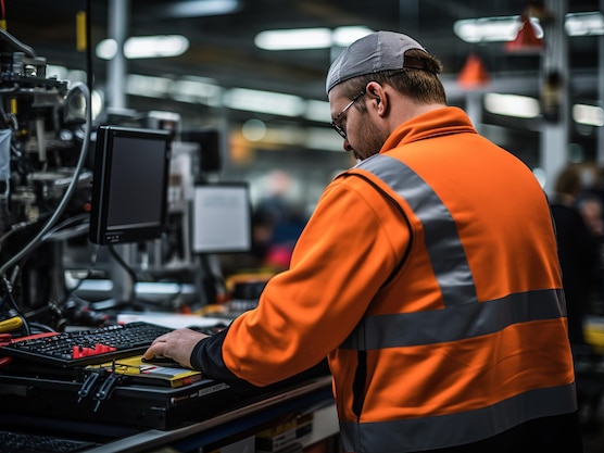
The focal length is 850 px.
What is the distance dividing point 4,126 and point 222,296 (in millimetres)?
1296

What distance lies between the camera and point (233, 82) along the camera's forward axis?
35.8ft

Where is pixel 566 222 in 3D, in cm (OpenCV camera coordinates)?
(133, -2, 430)

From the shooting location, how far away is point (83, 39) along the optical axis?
8.97 ft

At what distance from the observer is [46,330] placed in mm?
2004

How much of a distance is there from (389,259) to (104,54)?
22.1 feet

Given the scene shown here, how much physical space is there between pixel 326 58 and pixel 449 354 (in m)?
9.48

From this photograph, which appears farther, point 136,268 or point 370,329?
point 136,268

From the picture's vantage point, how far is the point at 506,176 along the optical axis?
1.60 m

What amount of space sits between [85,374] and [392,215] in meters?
0.67

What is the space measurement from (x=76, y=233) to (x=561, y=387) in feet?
5.05

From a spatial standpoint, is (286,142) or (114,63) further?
(286,142)

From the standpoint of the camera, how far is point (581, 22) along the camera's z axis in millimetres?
8689

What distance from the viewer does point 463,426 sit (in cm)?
146

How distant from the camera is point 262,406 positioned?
185 centimetres

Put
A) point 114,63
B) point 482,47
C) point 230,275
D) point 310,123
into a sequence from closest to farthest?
1. point 230,275
2. point 114,63
3. point 482,47
4. point 310,123

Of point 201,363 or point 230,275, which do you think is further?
point 230,275

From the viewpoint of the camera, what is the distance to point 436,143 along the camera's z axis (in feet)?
5.08

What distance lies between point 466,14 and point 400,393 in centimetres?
859

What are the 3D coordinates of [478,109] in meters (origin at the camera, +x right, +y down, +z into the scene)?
(1.98, -1.32, 9.55)

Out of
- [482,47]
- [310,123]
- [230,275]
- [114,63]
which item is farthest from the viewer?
[310,123]

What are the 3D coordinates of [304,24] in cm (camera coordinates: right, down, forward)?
(3, -234, 981)

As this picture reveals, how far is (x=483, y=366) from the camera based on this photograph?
147cm
